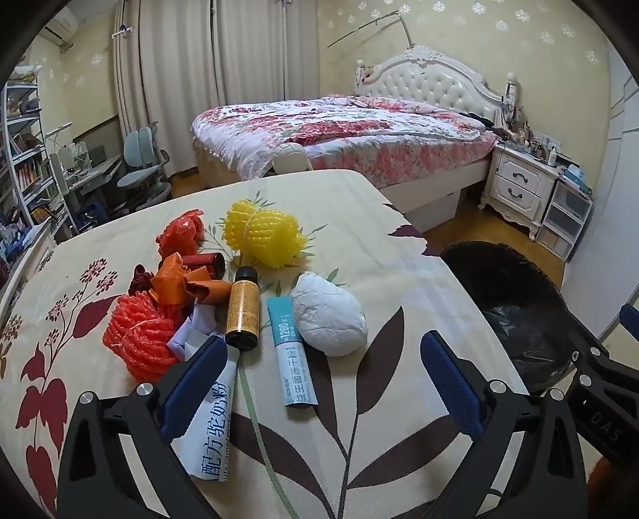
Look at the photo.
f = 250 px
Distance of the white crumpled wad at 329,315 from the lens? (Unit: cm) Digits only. 14.7
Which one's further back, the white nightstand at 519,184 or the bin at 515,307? white nightstand
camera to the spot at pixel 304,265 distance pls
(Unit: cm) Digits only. 22.9
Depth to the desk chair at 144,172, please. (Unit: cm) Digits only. 166.8
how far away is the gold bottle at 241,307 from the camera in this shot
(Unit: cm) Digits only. 16.7
